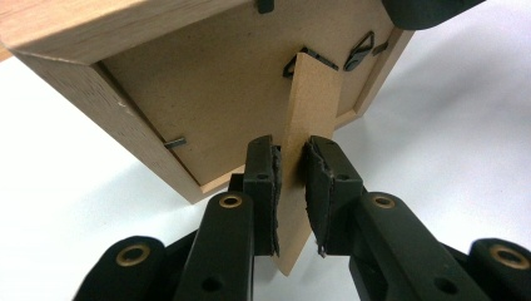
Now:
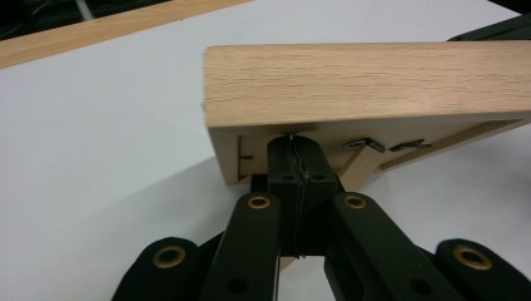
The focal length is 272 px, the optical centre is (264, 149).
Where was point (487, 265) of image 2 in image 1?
on the gripper
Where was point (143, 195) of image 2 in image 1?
[96, 199]
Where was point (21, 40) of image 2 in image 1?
out of view
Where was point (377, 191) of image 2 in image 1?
[364, 157]
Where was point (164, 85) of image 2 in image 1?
hidden
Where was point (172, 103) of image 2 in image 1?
hidden
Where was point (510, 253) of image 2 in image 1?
out of view
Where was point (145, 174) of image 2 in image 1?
[99, 176]
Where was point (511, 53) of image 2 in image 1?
out of view
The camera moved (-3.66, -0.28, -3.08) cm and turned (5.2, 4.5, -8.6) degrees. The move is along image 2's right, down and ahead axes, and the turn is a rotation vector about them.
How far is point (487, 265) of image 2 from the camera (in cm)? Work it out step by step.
Same point in image 1: it moves with the camera, so can't triangulate
Depth ≈ 4.8 cm
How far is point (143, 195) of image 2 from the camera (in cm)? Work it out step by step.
Same point in image 1: (96, 199)
Lens distortion: small
Without the rotation = (96, 199) rotated by (-5.2, -4.5, 8.6) degrees = (54, 199)
Parallax in x = 54 - 143 = -89 px
Pixels from centre = 54 - 264 = -210 px
Depth = (focal length · move right - pixels from centre · move ahead) / parallax = (272 · (-3.66) - (-210) · (-3.08)) / (-89) = (-995.52 - 646.8) / (-89) = -1642.32 / (-89) = 18.5 cm
